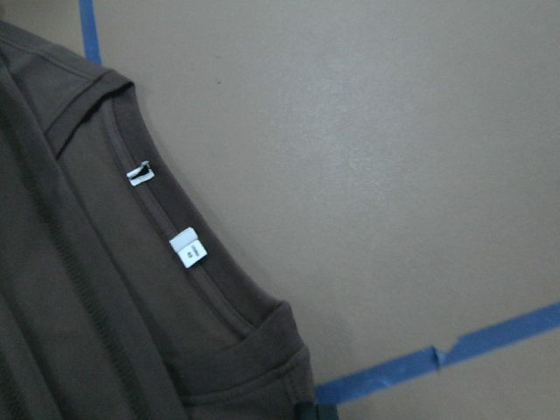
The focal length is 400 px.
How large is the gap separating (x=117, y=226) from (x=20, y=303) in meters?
0.06

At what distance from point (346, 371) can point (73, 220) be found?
0.516 feet

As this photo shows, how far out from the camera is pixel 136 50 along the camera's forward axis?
0.27 metres

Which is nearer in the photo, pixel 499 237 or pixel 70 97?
pixel 499 237

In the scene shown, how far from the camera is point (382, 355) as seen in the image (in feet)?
0.58

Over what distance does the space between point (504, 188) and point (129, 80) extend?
0.734ft

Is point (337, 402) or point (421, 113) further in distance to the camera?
point (421, 113)

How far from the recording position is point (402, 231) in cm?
20.1

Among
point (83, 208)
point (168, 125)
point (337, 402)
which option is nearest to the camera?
point (337, 402)

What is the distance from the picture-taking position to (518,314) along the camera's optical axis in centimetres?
18.0

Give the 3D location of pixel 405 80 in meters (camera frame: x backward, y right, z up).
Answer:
(-0.240, 0.074, 0.076)

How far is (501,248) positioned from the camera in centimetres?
19.3

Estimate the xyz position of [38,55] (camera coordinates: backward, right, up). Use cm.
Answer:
(-26.9, -16.2, 10.2)

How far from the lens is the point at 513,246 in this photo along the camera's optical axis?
193mm

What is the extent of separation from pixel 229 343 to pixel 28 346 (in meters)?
0.09

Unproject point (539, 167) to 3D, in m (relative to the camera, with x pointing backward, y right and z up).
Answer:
(-0.210, 0.134, 0.021)

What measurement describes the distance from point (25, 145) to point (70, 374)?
0.449 ft

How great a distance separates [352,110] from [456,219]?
84mm

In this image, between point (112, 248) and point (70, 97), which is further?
point (70, 97)

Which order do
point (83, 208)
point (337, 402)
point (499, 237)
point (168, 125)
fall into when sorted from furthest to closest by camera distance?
point (168, 125)
point (83, 208)
point (499, 237)
point (337, 402)

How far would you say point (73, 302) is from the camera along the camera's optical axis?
19.6 centimetres

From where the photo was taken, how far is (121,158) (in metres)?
0.23

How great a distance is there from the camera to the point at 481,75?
23.7cm
